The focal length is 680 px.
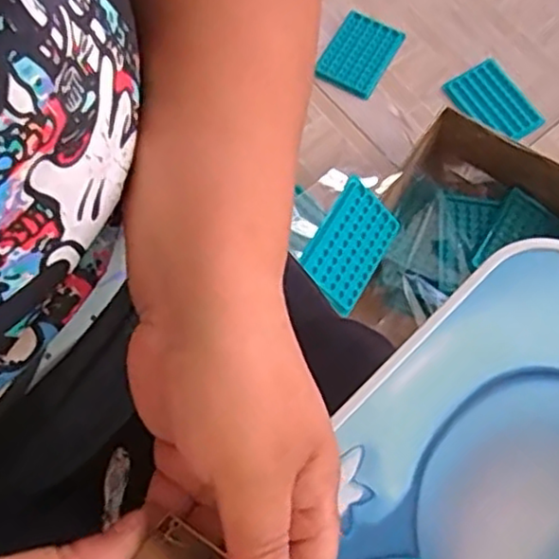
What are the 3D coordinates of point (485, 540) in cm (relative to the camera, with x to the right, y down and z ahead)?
(9.2, 11.5, 29.1)

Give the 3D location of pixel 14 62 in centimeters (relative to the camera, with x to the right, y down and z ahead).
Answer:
(-6.8, -5.7, 18.6)

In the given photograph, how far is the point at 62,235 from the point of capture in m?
0.243

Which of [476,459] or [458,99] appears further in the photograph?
[458,99]

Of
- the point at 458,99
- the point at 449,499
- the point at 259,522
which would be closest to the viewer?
the point at 259,522

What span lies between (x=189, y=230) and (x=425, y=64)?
0.846m

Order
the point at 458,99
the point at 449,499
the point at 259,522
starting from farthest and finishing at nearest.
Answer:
the point at 458,99 > the point at 449,499 > the point at 259,522

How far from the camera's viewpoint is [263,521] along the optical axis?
225 millimetres

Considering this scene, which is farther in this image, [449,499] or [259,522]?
[449,499]

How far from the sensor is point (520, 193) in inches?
32.86

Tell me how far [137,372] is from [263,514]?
0.240ft

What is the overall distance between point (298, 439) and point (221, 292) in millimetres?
57

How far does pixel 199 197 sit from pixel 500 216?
678 mm

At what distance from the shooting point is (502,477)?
302 millimetres

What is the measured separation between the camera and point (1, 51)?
0.603 feet

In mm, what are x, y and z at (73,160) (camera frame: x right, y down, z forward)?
(-66, -39, 228)

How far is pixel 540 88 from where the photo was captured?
95.6cm

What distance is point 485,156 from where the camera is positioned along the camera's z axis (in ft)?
2.695

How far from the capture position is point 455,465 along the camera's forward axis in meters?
0.305

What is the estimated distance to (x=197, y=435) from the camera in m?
0.226

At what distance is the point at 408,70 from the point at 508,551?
82.4cm

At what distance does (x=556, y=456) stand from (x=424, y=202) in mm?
569
